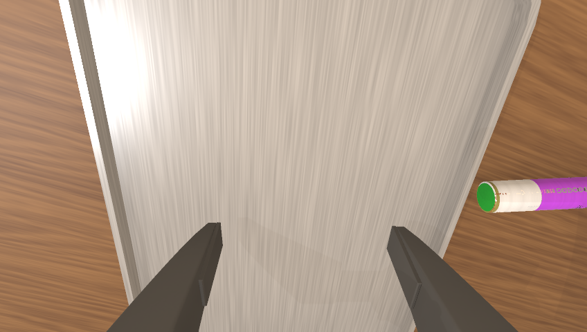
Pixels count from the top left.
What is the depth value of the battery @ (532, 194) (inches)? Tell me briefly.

It's roughly 5.3 inches from the lens.

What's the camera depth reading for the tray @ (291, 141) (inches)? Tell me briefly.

It's 5.2 inches away.

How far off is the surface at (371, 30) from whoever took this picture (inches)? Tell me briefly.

Somewhere near 4.4 inches.

